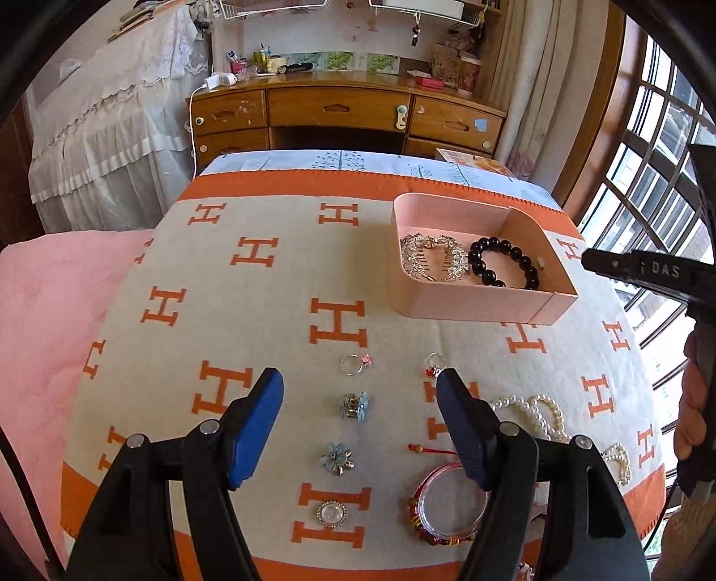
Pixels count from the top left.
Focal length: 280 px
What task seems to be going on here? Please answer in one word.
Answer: Tidying
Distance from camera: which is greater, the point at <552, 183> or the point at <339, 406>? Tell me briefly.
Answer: The point at <552, 183> is deeper.
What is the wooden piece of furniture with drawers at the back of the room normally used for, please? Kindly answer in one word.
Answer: Storage
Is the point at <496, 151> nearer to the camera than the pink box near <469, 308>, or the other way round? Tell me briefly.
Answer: The pink box near <469, 308> is in front.
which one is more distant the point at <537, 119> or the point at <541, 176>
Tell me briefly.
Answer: The point at <541, 176>, by depth.
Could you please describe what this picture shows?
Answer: A gripper is held over a cloth-covered table with a pink tray and various pieces of jewellery and hair accessories on it, with a wooden desk in the background and a window on the right.
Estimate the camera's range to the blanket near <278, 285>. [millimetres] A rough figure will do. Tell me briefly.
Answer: I'd estimate 243 mm.
